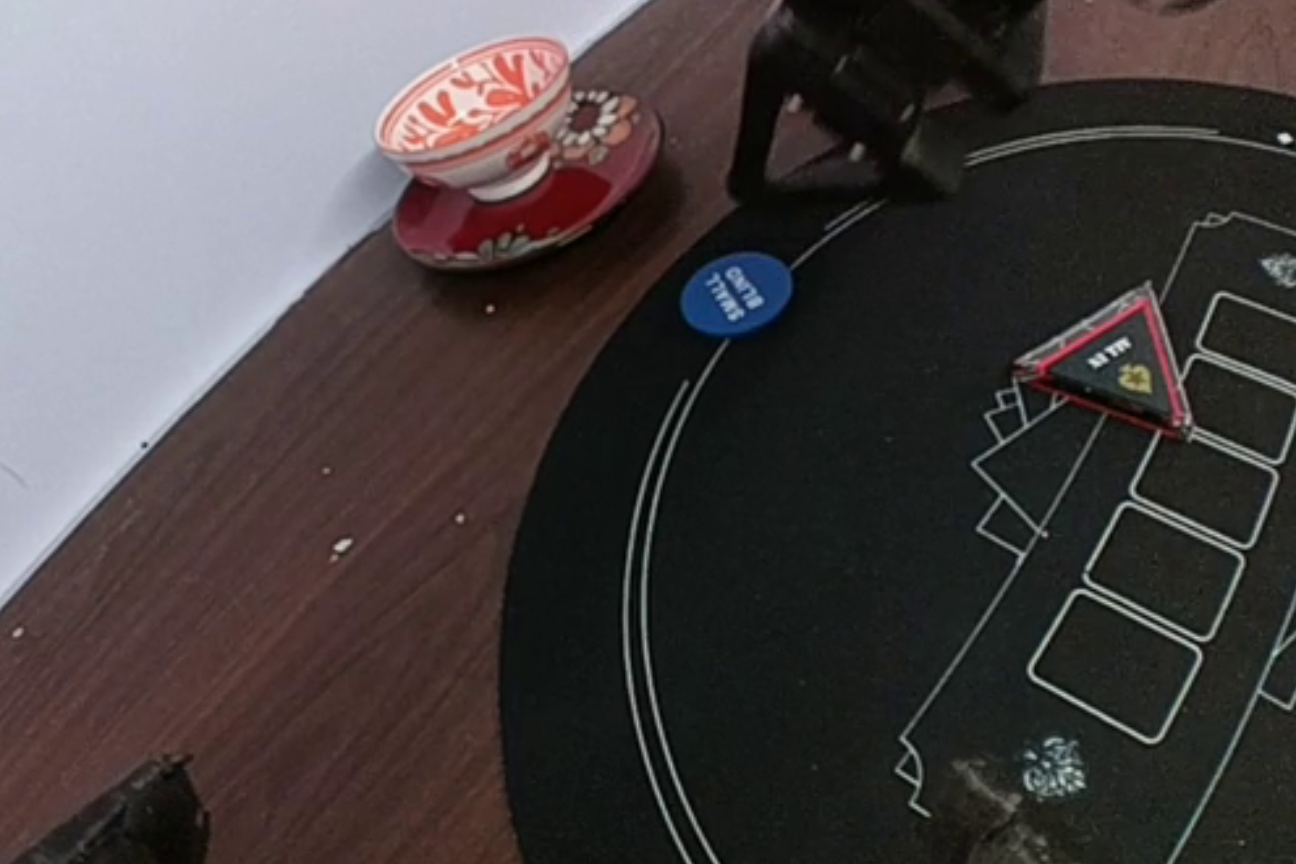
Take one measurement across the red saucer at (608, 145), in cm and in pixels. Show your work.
Real size ≈ 15.0 cm
Edge pixels: (411, 256), (660, 120)
Size in pixels = √((660 - 411)² + (256 - 120)²) = 284 px
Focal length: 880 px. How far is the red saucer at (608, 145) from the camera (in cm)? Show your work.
Depth = focal length × real size / size in pixels = 880 × 15.0 / 284 = 46.5 cm
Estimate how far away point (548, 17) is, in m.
0.600
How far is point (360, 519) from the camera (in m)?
0.366
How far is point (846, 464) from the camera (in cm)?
29.2
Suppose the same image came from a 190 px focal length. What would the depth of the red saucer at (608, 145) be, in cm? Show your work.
Depth = focal length × real size / size in pixels = 190 × 15.0 / 284 = 10.0 cm
